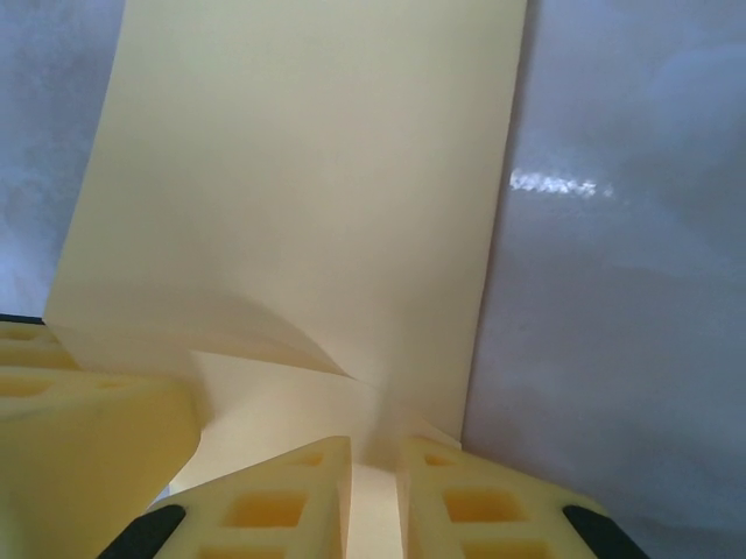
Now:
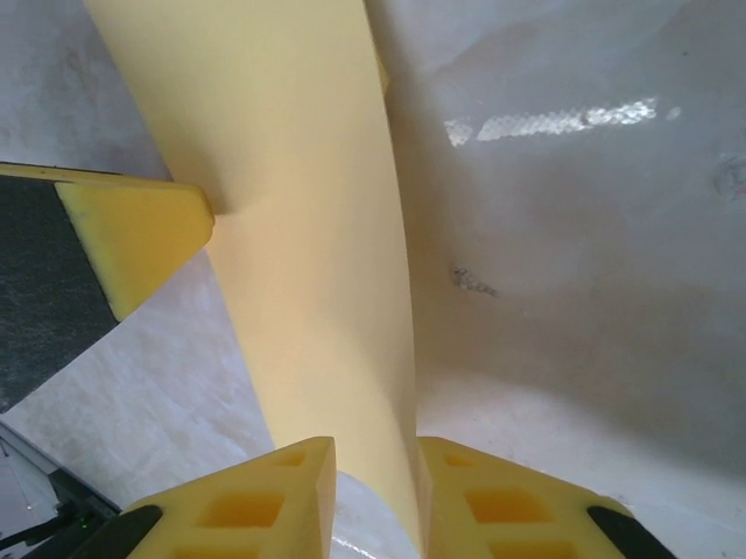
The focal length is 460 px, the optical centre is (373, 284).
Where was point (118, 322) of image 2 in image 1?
moved
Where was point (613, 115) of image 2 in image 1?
out of view
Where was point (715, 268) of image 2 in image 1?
out of view
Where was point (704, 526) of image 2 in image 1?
out of view
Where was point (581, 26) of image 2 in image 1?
out of view
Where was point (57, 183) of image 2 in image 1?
moved
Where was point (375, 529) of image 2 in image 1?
out of view
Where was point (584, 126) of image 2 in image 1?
out of view
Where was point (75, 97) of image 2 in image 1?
hidden
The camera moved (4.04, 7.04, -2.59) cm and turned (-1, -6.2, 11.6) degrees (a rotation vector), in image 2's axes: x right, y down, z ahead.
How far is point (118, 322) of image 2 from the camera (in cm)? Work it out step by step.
Same point in image 1: it moved, so can't triangulate
Estimated depth ≈ 10.6 cm
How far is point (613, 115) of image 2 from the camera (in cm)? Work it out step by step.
Same point in image 1: out of view, so can't triangulate
Estimated depth ≈ 7.8 cm
